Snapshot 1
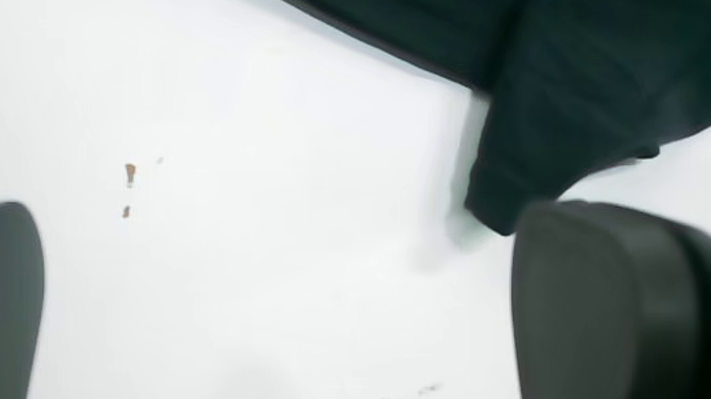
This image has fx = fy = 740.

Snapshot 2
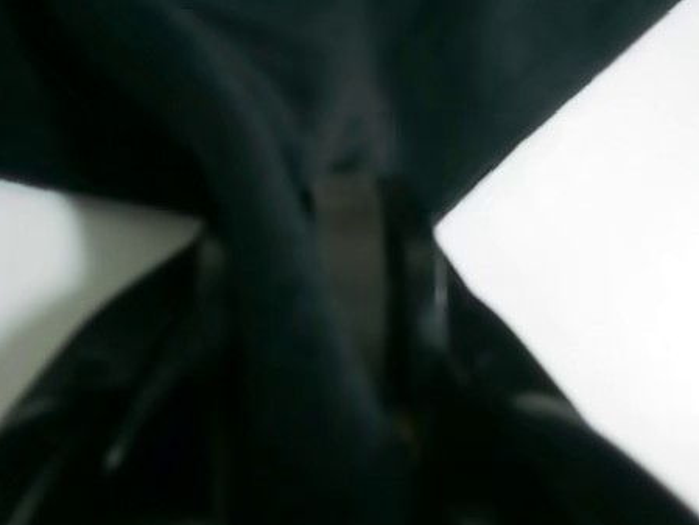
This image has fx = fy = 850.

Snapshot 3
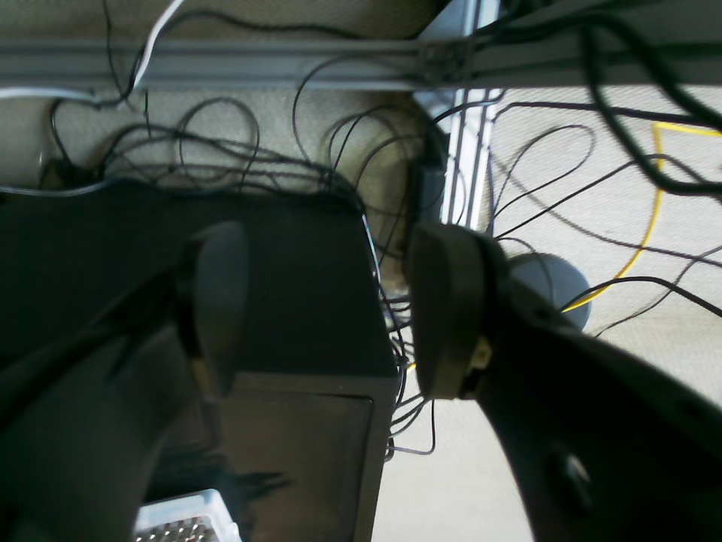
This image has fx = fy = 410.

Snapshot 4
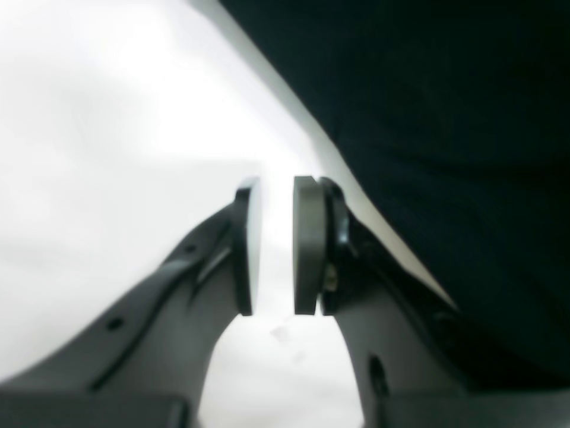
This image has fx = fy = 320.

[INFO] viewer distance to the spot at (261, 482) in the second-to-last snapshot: 29.5 cm
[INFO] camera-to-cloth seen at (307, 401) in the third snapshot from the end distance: 8.7 cm
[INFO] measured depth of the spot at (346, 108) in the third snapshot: 51.0 cm
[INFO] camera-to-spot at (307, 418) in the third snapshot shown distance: 27.0 cm
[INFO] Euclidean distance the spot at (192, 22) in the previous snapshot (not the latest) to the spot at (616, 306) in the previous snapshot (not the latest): 69.5 cm
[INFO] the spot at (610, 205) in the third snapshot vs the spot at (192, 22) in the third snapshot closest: the spot at (192, 22) in the third snapshot
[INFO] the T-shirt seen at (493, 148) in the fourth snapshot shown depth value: 14.6 cm
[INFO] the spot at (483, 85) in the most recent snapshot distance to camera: 14.4 cm
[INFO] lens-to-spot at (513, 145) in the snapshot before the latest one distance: 54.1 cm
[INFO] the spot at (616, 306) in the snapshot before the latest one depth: 63.0 cm
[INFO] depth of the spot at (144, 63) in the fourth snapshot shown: 15.6 cm
